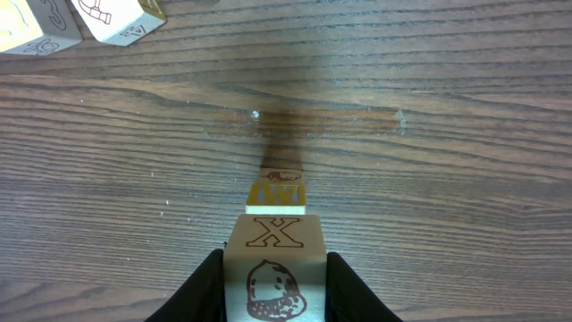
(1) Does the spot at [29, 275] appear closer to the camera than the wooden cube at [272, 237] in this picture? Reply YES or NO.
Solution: NO
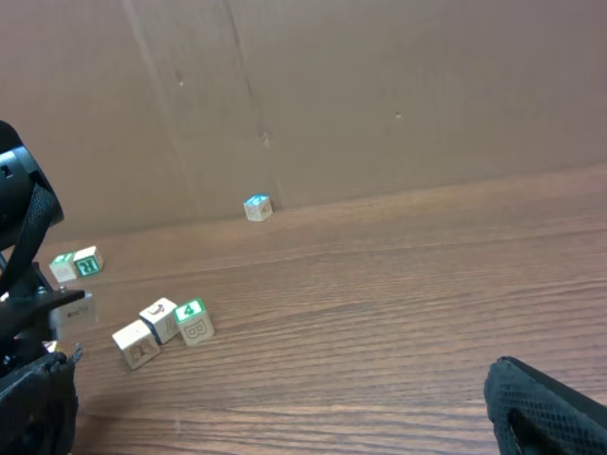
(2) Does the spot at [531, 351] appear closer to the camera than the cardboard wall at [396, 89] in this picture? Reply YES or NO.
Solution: YES
